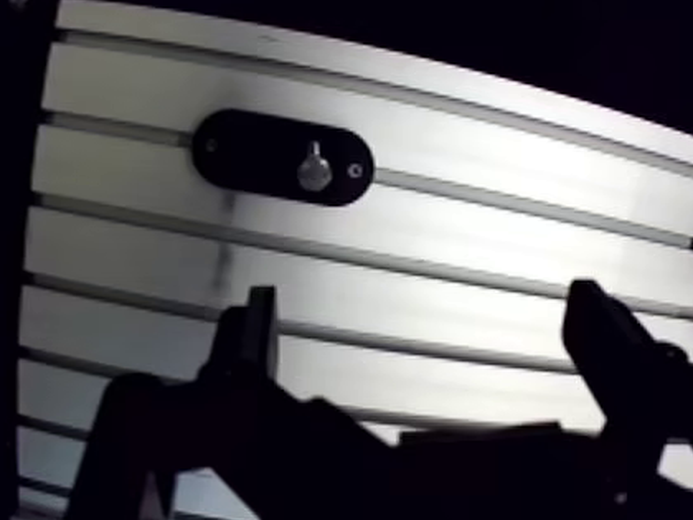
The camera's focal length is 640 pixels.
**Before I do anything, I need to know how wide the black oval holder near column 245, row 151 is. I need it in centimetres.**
4.5 cm.

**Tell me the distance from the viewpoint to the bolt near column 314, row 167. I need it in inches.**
12.4 in.

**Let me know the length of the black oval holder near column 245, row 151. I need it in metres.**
0.105 m.

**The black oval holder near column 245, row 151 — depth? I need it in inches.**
13.9 in.

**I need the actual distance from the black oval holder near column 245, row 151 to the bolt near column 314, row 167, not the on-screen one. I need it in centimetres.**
5.7 cm.

